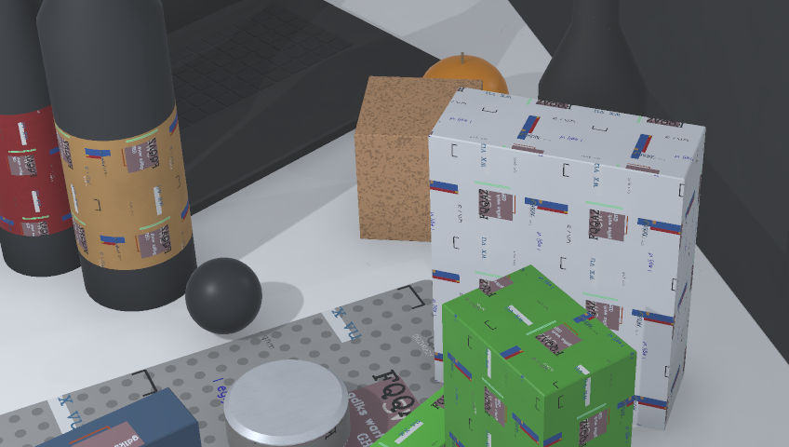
Question: Pick the farther one: pixel [685, 24] or the can seen at [287, 407].
Answer: pixel [685, 24]

Question: Depth estimate for the box seen at [572, 220], please. Answer in cm. Just the number.
Answer: 107.1

Question: How far away from the viewer does the ball seen at [223, 295] sit, in cm? Just the number.
Answer: 121.2

Question: Guess how far pixel [71, 308] is from the lens. Answer in cm. Just the number.
Answer: 128.0

